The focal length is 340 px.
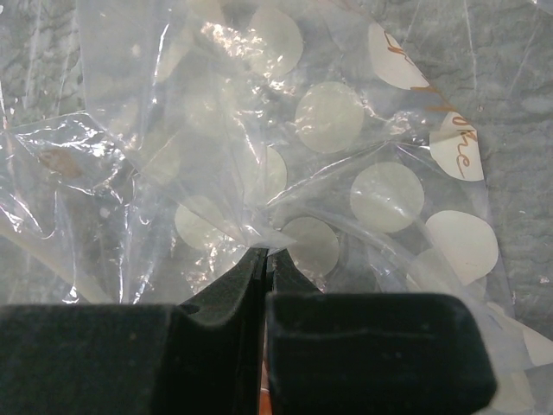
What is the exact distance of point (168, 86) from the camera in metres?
0.166

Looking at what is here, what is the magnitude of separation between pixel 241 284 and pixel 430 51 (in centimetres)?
10.8

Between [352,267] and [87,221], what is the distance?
0.538ft

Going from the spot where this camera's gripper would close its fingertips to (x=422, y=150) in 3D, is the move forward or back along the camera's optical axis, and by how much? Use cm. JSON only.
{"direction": "back", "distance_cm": 2.2}

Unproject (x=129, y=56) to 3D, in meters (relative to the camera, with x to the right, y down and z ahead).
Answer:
(-0.079, -0.076, 0.173)

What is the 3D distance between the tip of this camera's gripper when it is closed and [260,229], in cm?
1.2

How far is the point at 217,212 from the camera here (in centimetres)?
16.8

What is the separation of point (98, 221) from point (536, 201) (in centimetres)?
22.0

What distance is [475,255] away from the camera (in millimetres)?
128

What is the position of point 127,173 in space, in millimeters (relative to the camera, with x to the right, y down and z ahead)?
(-86, -18, 188)

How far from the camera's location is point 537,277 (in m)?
0.125

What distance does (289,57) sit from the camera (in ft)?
0.464

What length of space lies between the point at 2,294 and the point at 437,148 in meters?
0.316

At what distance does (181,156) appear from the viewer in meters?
0.171

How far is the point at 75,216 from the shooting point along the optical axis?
212 millimetres

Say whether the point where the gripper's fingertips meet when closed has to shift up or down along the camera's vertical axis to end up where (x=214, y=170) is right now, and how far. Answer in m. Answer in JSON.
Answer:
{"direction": "up", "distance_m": 0.033}

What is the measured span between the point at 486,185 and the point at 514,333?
5.7 centimetres

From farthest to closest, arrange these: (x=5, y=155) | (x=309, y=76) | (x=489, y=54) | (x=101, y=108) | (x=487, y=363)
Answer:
(x=5, y=155) > (x=101, y=108) > (x=309, y=76) > (x=489, y=54) > (x=487, y=363)

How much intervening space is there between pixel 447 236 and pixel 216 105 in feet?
0.376

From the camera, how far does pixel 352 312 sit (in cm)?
3.3

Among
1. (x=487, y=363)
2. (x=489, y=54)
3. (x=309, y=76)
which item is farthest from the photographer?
(x=309, y=76)

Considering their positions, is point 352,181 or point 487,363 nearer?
point 487,363

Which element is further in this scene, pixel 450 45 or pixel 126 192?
pixel 126 192

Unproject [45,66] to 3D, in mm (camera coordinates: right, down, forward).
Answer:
(-142, -83, 200)

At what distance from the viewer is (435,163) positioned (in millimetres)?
127

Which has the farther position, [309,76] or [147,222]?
[147,222]

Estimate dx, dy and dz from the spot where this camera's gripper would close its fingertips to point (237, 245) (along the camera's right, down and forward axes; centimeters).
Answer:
(-1.9, 0.3, 1.8)
